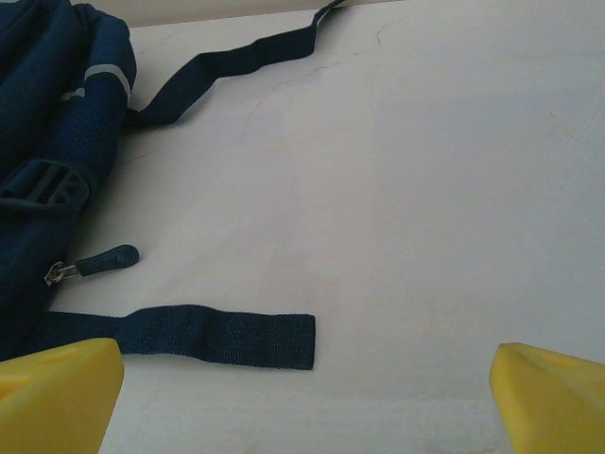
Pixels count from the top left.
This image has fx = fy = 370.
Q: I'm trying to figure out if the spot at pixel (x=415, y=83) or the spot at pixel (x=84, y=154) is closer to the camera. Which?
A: spot at pixel (x=84, y=154)
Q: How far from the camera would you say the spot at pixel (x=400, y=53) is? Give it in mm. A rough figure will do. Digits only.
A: 306
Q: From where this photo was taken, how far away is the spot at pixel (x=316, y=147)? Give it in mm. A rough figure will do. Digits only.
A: 247
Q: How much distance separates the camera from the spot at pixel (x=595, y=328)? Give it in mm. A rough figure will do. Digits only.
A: 154
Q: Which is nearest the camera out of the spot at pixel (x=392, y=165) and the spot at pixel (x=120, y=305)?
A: spot at pixel (x=120, y=305)
